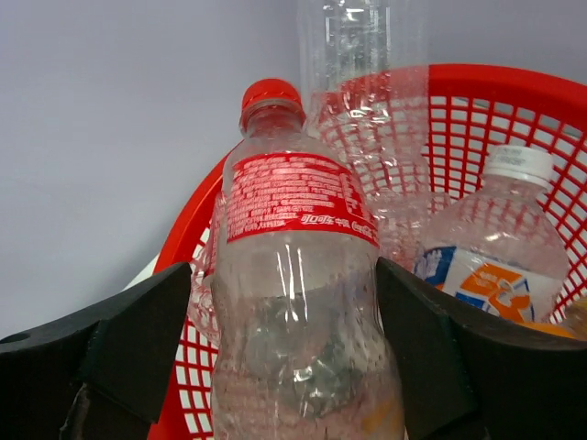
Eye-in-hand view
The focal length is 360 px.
The spot at (149, 77) and the white-capped bottle: which one is nearer to the camera? It may not be in the frame, in which case answer 'None'.
The white-capped bottle.
